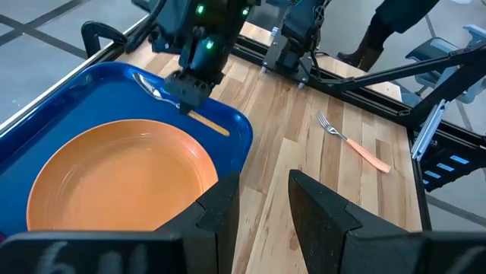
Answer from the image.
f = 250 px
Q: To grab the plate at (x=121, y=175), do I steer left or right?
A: Left.
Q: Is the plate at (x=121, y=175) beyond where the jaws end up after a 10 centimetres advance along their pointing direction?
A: Yes.
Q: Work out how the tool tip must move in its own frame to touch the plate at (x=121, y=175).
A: 20.8 centimetres to the left, 13.2 centimetres down, 25.0 centimetres forward.
